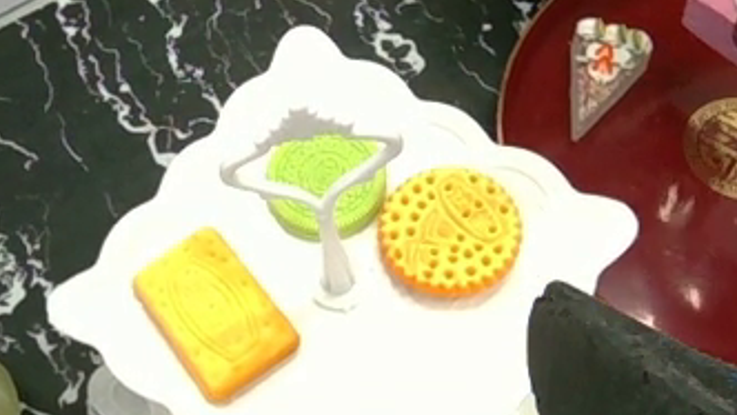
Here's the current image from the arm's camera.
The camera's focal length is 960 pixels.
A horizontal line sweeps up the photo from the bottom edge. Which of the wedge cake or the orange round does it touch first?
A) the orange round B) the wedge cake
A

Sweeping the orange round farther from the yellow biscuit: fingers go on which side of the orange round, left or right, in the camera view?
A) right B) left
B

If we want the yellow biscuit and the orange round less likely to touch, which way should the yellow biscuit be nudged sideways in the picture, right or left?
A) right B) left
B

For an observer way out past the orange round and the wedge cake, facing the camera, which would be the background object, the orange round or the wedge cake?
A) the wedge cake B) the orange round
B

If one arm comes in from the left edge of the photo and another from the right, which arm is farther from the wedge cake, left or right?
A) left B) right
A

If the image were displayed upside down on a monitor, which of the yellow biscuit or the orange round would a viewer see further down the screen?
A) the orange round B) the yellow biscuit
A

